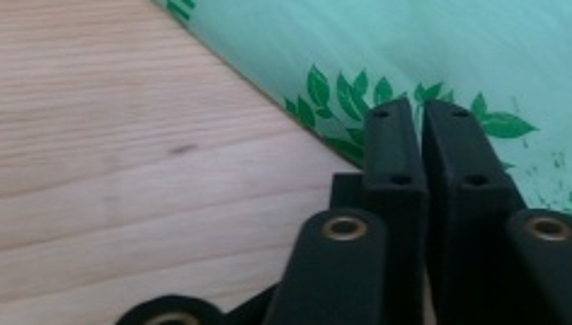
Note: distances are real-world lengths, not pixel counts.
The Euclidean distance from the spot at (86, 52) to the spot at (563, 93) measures 4.5 in.
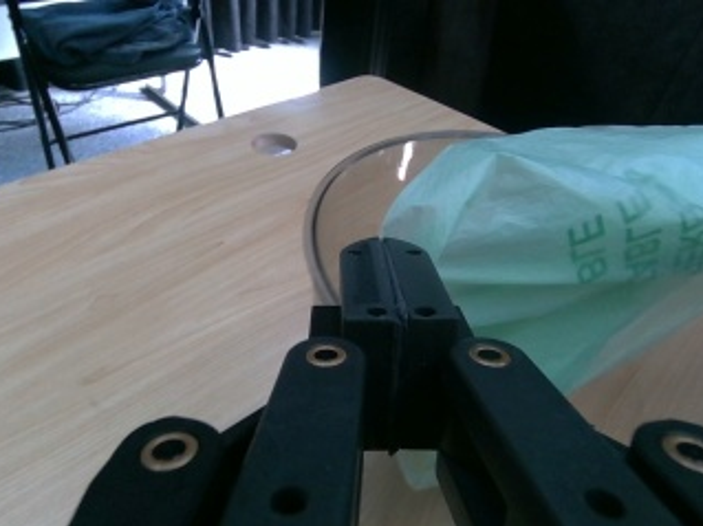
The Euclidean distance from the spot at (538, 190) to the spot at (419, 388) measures 2.4 in.
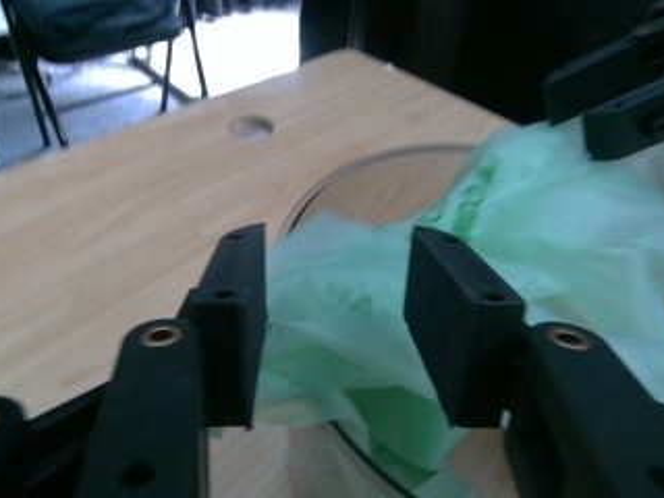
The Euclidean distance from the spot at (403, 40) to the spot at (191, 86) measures 31.0 in.
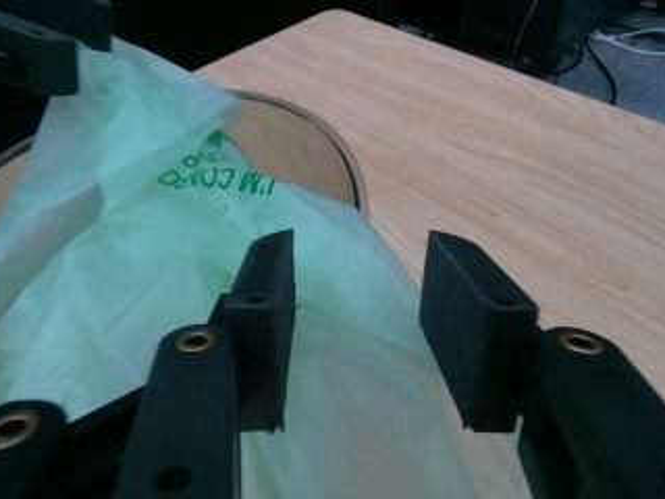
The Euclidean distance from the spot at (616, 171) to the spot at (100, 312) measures 15.5 in.
